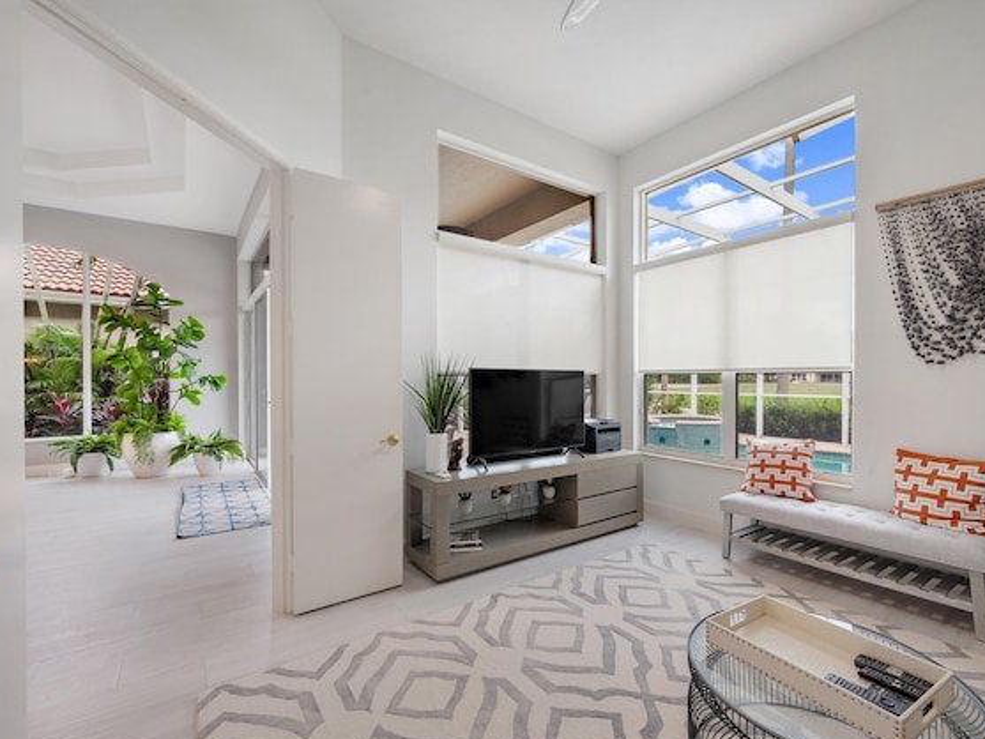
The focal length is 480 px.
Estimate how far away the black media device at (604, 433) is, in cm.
378.3
